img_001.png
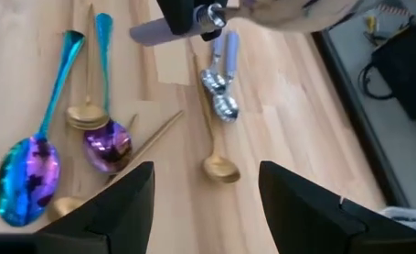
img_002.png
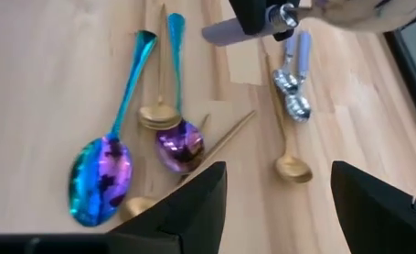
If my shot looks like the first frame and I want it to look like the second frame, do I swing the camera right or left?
left
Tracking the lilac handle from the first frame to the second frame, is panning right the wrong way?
no
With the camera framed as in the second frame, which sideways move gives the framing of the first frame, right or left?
right
